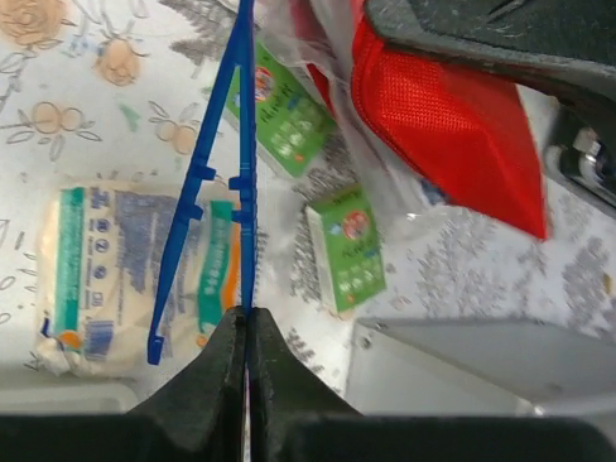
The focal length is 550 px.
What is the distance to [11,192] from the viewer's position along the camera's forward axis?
0.702 feet

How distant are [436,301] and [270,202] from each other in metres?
0.135

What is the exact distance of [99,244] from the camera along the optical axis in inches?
8.86

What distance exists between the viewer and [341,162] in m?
0.298

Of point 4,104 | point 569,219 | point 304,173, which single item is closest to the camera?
point 4,104

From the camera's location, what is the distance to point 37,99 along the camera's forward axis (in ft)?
0.705

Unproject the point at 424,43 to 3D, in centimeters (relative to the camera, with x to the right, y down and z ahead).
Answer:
(3.4, -5.6, 17.0)

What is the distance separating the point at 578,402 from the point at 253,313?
16.9 centimetres

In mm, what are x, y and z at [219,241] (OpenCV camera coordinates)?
(-44, 5, 261)

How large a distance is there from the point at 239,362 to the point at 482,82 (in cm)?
13.3

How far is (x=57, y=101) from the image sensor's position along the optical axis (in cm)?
21.9

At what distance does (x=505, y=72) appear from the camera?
18.4 cm

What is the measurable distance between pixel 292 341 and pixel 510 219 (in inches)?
5.65

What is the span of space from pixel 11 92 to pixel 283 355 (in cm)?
17.4

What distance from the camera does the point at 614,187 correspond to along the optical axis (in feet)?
1.213

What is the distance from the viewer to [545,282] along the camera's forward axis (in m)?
0.403

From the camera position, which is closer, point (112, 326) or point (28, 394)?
point (28, 394)

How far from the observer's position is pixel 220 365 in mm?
99

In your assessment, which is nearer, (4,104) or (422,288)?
(4,104)

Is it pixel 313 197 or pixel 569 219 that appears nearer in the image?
pixel 313 197

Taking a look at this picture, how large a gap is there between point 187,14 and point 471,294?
0.799 feet

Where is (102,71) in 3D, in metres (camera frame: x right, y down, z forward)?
(-0.088, -0.068, 0.227)

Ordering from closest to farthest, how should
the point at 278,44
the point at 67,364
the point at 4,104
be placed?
the point at 4,104 → the point at 67,364 → the point at 278,44
